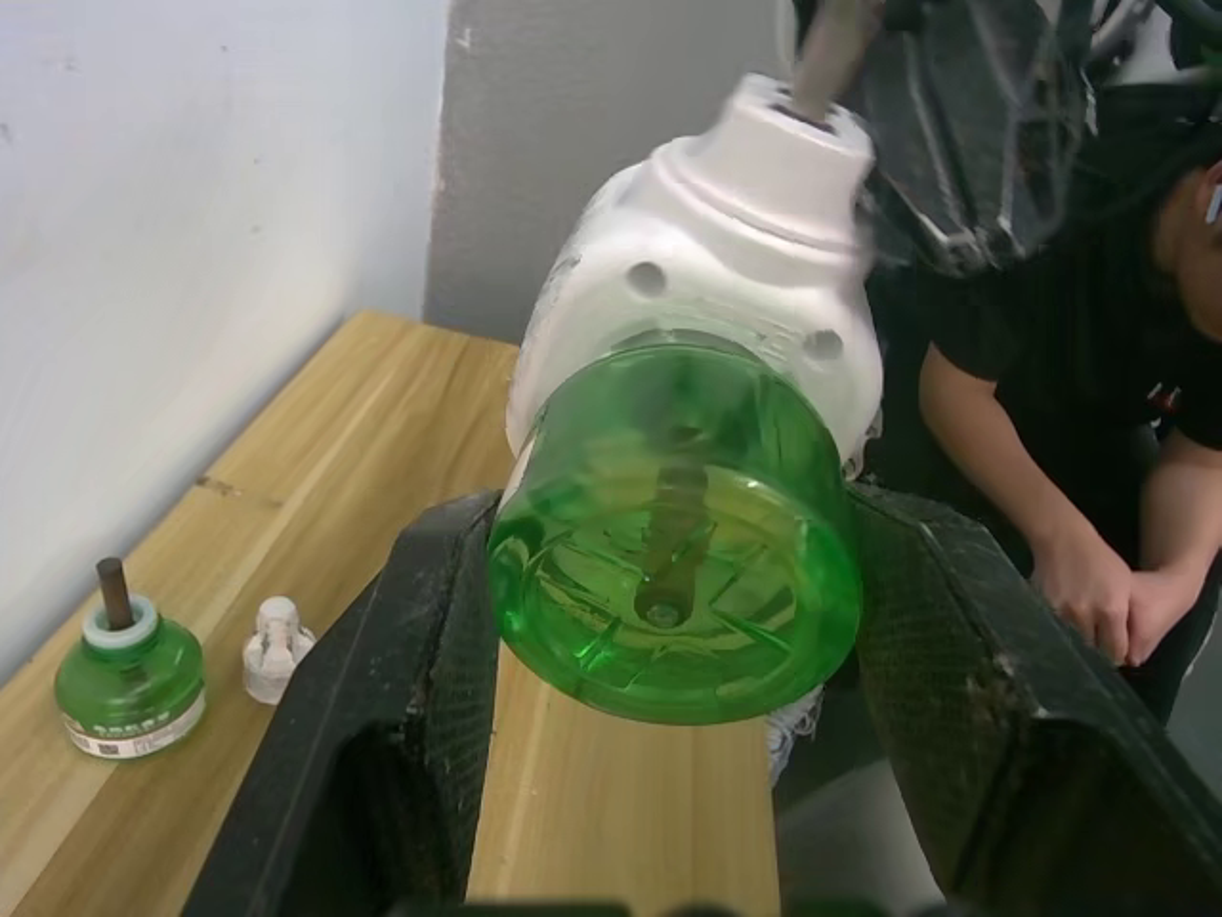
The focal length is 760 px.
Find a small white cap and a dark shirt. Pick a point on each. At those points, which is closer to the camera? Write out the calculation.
Small white cap: at (279, 644), depth ~ 27.8 cm
Dark shirt: at (1072, 384), depth ~ 77.6 cm
Compare the depths: 27.8 < 77.6
Answer: small white cap
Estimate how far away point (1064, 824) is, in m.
0.059
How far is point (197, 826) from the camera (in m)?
0.240
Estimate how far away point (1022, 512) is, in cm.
74.7
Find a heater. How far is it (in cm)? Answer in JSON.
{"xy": [737, 247], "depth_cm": 9.0}
